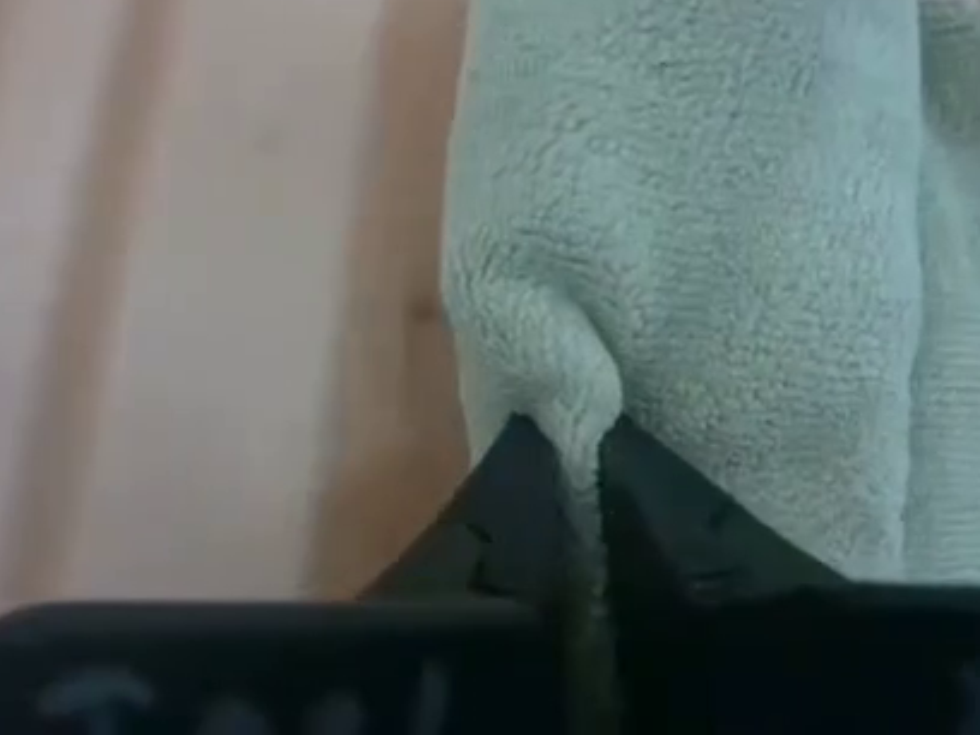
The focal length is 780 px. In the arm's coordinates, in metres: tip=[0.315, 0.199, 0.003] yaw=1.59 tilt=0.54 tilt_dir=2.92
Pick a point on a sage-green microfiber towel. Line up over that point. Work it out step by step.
Sage-green microfiber towel: pixel (837, 222)
Going straight down, the gripper lands at: (527, 438)
Error right in the image ≈ 0.045 m
Error up in the image ≈ 0.033 m
Image right, in the arm's axes = (cos(yaw), sin(yaw)) = (cos(1.59), sin(1.59)) = (-0.019, 1.000)
Image up, in the arm's axes = (-sin(yaw), cos(yaw)) = (-1.000, -0.019)
Move = error right × image right + error up × image up = 0.045 × (-0.019, 1.000) + 0.033 × (-1.000, -0.019) = (-0.034, 0.044) m
Target = tip + move = (0.315, 0.199) + (-0.034, 0.044) = (0.281, 0.243) m
Length of the move = √((-0.034)² + 0.044²) = 0.056 m
Already lined up (within 0.02 m)? 0.056 ≥ 0.02, so no
